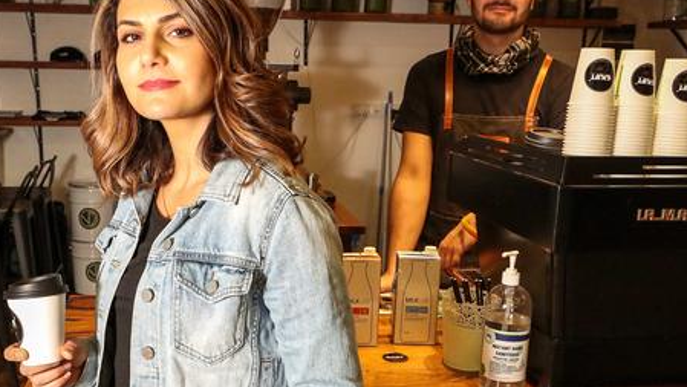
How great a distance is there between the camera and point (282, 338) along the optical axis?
81cm

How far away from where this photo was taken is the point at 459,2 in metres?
4.57

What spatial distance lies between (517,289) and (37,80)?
4037mm

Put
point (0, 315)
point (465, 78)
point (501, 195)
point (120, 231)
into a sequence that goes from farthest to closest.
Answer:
1. point (0, 315)
2. point (465, 78)
3. point (501, 195)
4. point (120, 231)

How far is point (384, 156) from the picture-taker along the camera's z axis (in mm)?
4729

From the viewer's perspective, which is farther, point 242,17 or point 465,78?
point 465,78

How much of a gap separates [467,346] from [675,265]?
0.37 metres

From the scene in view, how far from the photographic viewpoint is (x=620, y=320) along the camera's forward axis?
1131 mm

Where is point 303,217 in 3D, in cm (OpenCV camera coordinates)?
(-5, 3, 80)

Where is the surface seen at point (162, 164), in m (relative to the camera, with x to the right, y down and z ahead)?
(-0.29, -0.05, 1.03)

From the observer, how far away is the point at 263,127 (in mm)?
893

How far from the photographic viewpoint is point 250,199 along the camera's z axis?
32.5 inches

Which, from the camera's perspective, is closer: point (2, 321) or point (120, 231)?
point (120, 231)

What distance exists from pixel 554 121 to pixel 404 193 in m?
0.53

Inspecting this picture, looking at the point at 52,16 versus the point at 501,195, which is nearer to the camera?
the point at 501,195

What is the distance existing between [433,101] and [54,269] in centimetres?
286

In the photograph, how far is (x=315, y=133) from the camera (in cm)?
466

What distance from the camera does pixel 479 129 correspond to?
2204mm

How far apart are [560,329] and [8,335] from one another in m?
2.76

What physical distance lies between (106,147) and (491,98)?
4.87 feet

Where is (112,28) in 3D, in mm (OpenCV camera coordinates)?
(-354, -253, 980)

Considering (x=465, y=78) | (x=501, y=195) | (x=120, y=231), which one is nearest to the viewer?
(x=120, y=231)

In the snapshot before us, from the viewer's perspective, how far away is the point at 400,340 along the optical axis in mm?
1372
